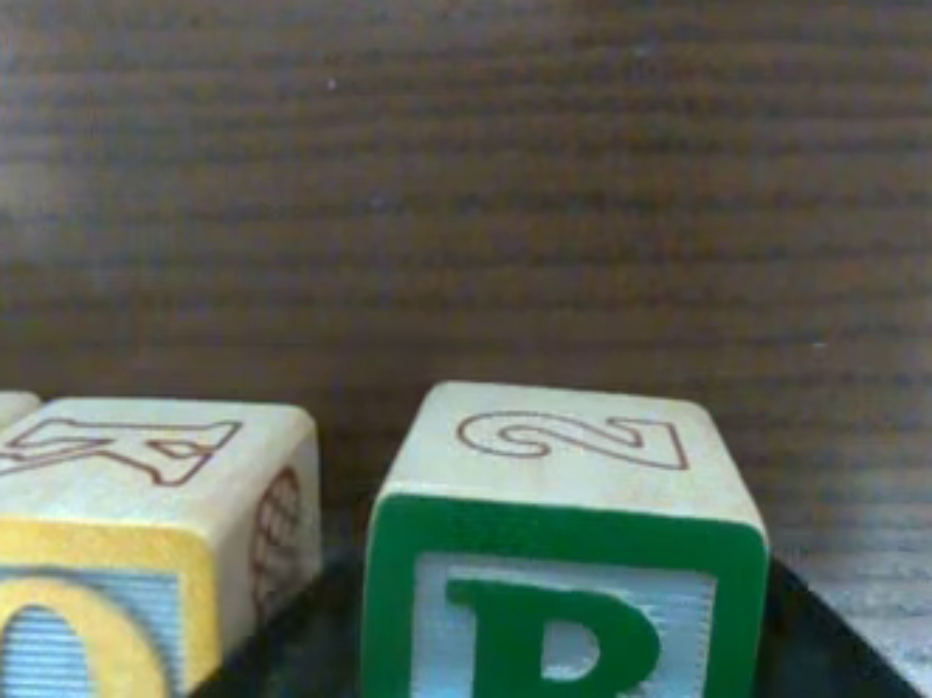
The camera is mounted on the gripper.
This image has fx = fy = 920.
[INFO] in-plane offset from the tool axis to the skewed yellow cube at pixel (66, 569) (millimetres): 36 to the left / 21 up
